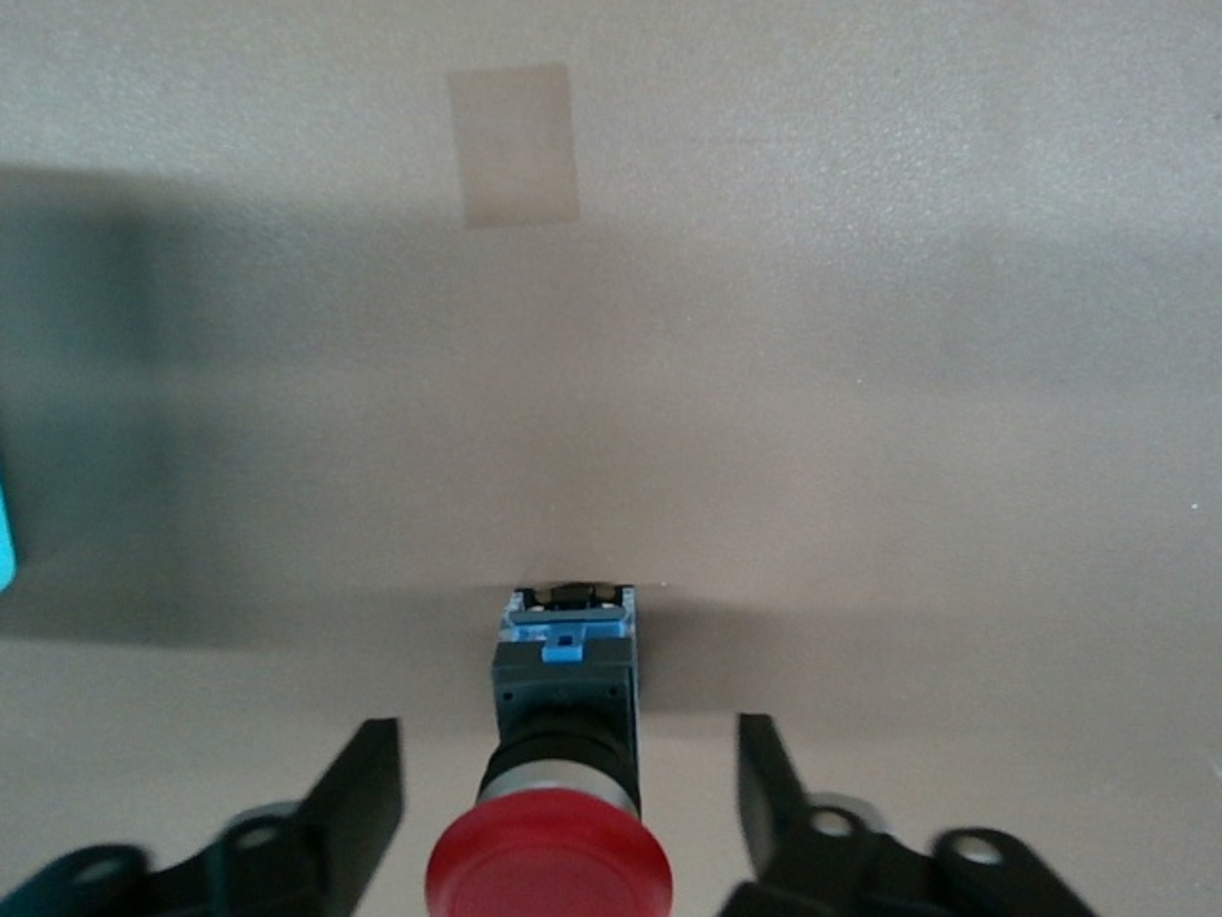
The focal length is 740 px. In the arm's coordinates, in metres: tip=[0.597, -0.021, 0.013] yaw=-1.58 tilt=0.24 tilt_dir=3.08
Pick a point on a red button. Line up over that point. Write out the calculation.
Red button: at (550, 870)
Where the gripper would land: (577, 681)
Offset right in the picture ≈ 0.001 m
Offset up in the picture ≈ 0.021 m, ignoring height (the point only appears below the landing spot because of the viewpoint)
Picture right, in the arm's axes = (cos(yaw), sin(yaw)) = (cos(-1.58), sin(-1.58)) = (-0.009, -1.000)
Picture up, in the arm's axes = (-sin(yaw), cos(yaw)) = (1.000, -0.009)
Move = offset right × picture right + offset up × picture up = 0.001 × (-0.009, -1.000) + 0.021 × (1.000, -0.009) = (0.021, -0.001) m
Goal = tip + move = (0.597, -0.021) + (0.021, -0.001) = (0.618, -0.022) m
Distance to move = √(0.021² + (-0.001)²) = 0.021 m
Lined up before the move (within 0.02 m)? 0.021 ≥ 0.02, so no
